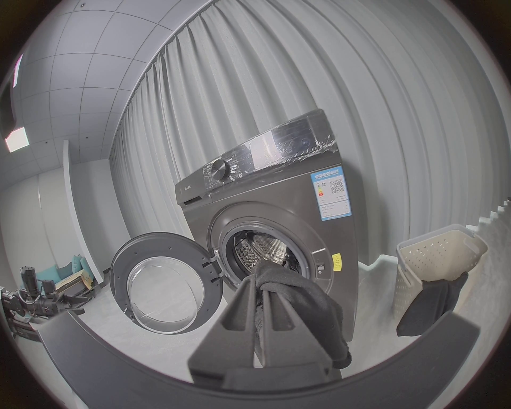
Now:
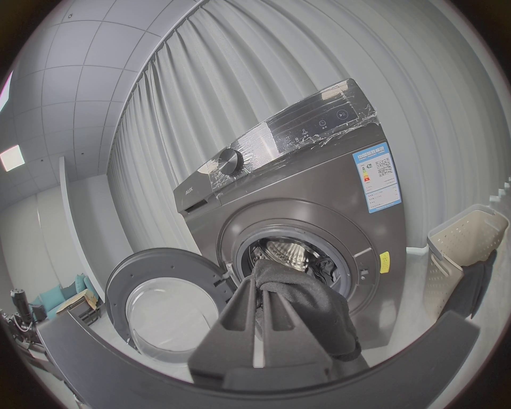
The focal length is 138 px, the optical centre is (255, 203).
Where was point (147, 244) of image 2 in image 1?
[144, 228]
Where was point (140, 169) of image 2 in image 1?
[142, 157]
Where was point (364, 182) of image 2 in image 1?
[319, 196]
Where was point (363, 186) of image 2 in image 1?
[317, 199]
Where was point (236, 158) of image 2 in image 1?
[224, 168]
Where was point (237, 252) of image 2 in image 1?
[223, 240]
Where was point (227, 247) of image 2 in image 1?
[215, 236]
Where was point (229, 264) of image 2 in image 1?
[216, 250]
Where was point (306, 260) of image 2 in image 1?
[287, 255]
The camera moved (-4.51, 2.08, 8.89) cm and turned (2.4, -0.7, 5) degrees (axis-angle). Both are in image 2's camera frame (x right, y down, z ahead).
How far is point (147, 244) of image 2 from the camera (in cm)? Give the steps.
Match in image 1: (144, 228)
Lens distortion: too large to triangulate
Depth by eye ≈ 205.2 cm
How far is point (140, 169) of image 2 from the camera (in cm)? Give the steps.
Match in image 1: (142, 157)
Lens distortion: too large to triangulate
Depth by eye ≈ 150.5 cm
